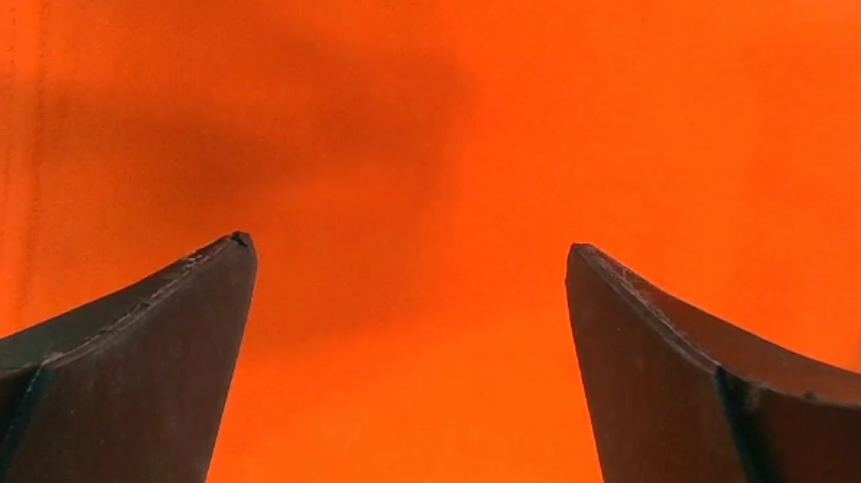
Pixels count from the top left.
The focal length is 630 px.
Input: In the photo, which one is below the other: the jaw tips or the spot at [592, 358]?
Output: The spot at [592, 358].
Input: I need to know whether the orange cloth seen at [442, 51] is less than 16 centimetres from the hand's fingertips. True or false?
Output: True.
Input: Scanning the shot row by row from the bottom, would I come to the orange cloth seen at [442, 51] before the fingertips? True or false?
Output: False.
